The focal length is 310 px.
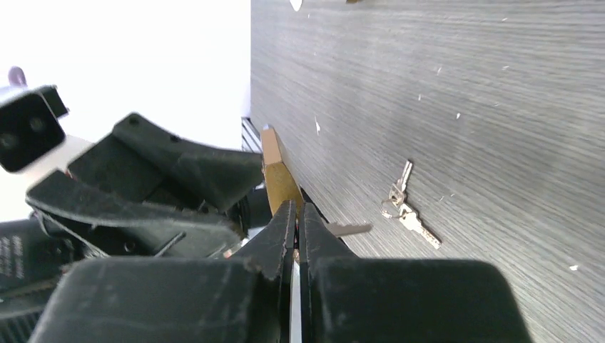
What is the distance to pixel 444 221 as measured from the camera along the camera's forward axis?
205mm

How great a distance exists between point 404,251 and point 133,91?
60.1 centimetres

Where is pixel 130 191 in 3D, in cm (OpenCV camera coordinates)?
(-12.1, 1.3, 21.4)

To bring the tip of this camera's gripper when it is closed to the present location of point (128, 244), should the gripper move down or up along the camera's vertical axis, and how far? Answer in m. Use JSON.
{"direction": "down", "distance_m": 0.028}

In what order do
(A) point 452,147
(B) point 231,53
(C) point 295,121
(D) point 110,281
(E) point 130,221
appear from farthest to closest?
(B) point 231,53, (C) point 295,121, (A) point 452,147, (E) point 130,221, (D) point 110,281

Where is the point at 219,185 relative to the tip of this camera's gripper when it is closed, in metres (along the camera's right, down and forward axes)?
(-0.058, -0.008, 0.072)

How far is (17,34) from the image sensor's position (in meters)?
0.507

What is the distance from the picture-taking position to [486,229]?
17.7 cm

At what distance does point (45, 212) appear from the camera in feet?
0.576

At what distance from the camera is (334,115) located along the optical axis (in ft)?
1.066

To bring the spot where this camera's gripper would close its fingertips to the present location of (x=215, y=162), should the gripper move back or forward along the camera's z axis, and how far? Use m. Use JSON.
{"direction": "forward", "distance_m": 0.059}

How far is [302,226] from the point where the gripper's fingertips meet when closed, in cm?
4.2

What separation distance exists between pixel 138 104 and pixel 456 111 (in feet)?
2.054

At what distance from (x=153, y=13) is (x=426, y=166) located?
22.95 inches

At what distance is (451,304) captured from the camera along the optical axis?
0.031 metres

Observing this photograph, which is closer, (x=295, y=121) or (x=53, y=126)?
(x=53, y=126)

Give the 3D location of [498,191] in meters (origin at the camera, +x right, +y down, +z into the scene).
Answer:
(0.106, 0.010, 0.167)

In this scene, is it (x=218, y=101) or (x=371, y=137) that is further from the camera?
(x=218, y=101)

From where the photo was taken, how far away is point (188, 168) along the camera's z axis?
219 millimetres

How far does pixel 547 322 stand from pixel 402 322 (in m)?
0.175

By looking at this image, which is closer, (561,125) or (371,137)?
(561,125)

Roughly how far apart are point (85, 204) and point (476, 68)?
23.4 centimetres

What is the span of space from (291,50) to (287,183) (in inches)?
11.53

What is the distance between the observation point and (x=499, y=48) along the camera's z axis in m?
0.157

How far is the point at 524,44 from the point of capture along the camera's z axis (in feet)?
0.479

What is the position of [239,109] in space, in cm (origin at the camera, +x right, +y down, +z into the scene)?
(-15.1, -14.6, 71.5)

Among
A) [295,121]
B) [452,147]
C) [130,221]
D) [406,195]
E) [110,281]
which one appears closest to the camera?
[110,281]
